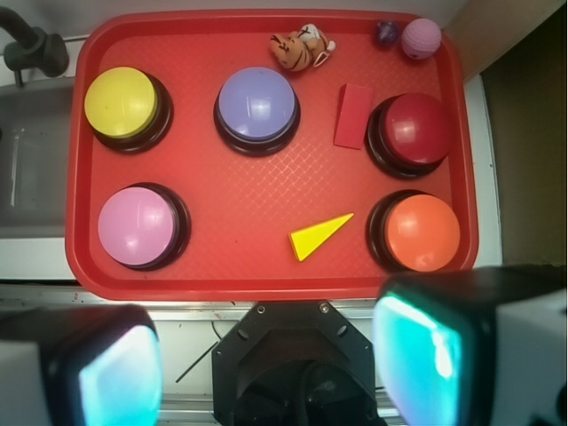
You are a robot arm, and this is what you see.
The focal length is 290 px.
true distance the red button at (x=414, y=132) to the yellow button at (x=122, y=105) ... 27.2 cm
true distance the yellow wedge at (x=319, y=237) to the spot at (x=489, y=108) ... 26.2 cm
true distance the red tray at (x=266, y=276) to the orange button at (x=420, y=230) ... 14.9 cm
